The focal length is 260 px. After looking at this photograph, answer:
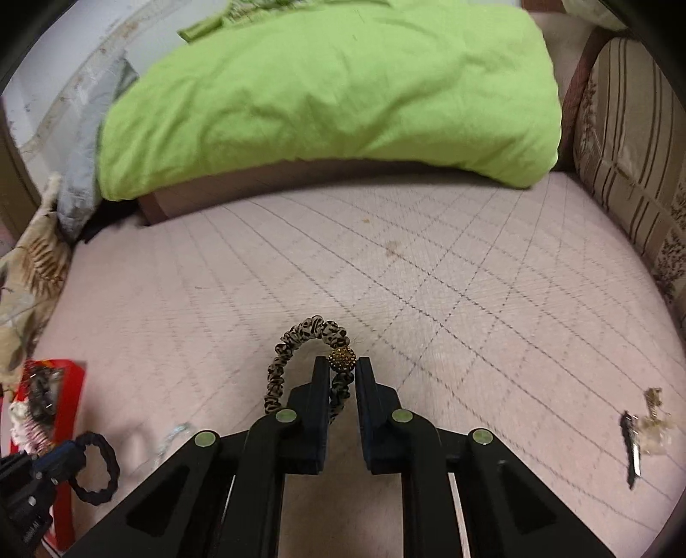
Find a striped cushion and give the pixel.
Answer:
(626, 142)

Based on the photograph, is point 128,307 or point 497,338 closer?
point 497,338

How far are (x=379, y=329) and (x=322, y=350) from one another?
0.04 m

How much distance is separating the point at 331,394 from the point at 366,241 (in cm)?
16.6

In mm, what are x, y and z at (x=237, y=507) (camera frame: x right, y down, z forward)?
(-23, 48, 43)

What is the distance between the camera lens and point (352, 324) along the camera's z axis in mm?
198

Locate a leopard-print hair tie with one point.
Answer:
[294, 344]

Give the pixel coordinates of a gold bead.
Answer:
(341,359)

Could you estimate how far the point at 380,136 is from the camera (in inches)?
9.36

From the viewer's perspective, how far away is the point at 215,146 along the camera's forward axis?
0.26 m

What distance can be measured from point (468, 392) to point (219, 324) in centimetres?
21.0

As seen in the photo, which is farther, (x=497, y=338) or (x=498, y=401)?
(x=497, y=338)

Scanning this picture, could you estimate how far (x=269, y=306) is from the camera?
0.732ft

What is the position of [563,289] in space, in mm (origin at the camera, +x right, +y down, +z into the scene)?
(202, -6, 173)

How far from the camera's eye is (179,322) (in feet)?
0.76

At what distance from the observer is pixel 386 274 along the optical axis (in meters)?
0.22

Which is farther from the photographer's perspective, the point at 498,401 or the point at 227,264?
the point at 227,264

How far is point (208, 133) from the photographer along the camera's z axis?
24.3 centimetres

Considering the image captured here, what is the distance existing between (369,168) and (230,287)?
23.5 cm

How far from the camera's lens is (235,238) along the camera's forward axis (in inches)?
11.78
